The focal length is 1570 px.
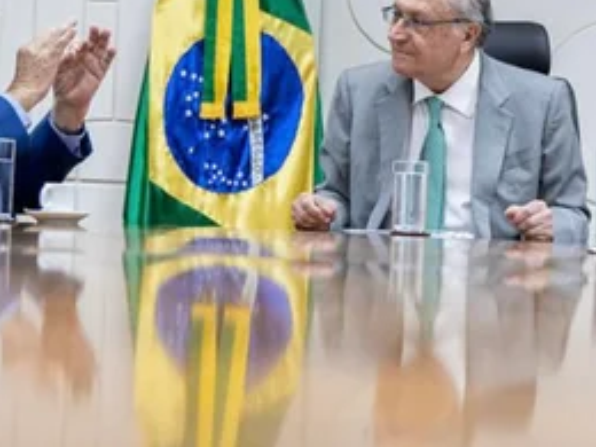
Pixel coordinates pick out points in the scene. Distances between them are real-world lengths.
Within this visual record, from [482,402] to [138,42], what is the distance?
15.3 ft

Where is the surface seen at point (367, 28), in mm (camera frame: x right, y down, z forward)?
(227, -635, 5093)

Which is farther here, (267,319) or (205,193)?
(205,193)

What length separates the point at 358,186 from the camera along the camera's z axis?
11.9 feet

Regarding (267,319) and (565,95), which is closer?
(267,319)

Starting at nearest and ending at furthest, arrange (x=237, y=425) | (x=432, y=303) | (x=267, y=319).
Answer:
(x=237, y=425) → (x=267, y=319) → (x=432, y=303)

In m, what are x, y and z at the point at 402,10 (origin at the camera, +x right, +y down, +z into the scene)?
(0.25, -0.51, 3.70)

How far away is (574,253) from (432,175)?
4.06 ft

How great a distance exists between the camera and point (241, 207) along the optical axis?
467 cm

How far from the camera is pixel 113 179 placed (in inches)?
205

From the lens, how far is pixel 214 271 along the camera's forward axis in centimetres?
145

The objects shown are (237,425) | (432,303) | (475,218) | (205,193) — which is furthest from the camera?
(205,193)

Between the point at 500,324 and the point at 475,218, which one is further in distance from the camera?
the point at 475,218

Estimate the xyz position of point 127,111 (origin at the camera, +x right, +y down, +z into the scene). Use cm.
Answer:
(-56, -37, 519)

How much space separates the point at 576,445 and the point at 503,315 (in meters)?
0.61

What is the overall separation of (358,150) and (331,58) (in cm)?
153

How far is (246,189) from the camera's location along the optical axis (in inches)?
184

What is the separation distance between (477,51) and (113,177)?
5.93 feet

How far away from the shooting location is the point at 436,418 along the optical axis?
55cm

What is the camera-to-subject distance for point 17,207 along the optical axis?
344 cm

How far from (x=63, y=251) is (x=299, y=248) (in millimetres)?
426

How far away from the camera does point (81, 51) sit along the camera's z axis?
128 inches

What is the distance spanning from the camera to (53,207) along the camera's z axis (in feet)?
9.88
